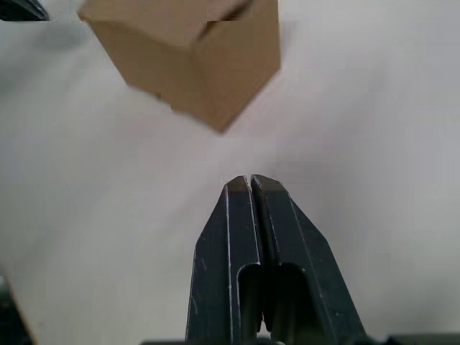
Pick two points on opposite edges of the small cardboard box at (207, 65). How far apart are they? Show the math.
Actual size ≈ 11.0 cm
Endpoints: (115, 65), (279, 65)
Apparent size = 279 - 115 = 164 px
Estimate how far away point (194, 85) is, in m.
0.14
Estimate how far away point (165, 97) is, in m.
0.18
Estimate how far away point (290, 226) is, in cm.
6.6
